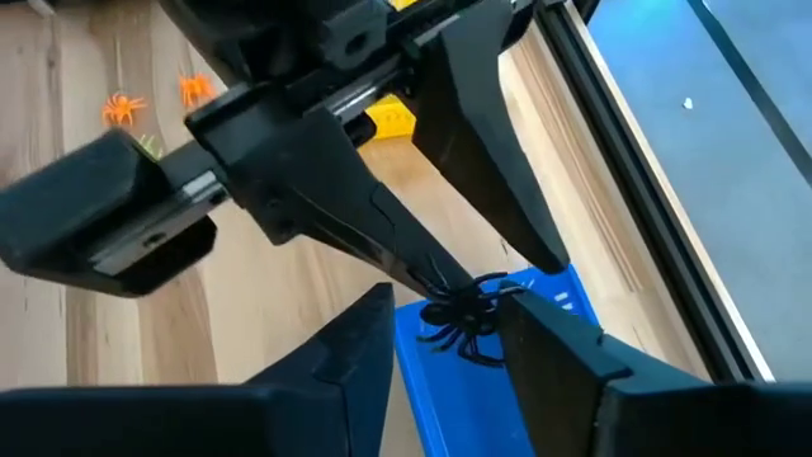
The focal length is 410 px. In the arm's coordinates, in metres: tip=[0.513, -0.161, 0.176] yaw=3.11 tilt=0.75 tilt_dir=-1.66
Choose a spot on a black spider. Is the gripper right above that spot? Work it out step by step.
Black spider: at (463, 321)
Going straight down, the gripper lands at: (452, 304)
Error right in the image ~ 0.004 m
Error up in the image ~ -0.003 m
Image right, in the arm's axes = (cos(yaw), sin(yaw)) = (cos(3.11), sin(3.11)) = (-1.000, 0.032)
Image up, in the arm's axes = (-sin(yaw), cos(yaw)) = (-0.032, -1.000)
Move = error right * image right + error up * image up = 0.004 * (-1.000, 0.032) + (-0.003) * (-0.032, -1.000) = (-0.004, 0.003) m
New position = tip + move = (0.513, -0.161) + (-0.004, 0.003) = (0.509, -0.158) m
Distance to move = sqrt((-0.004)**2 + 0.003**2) = 0.005 m
Lined up (within 0.02 m)? 0.005 < 0.02, so yes
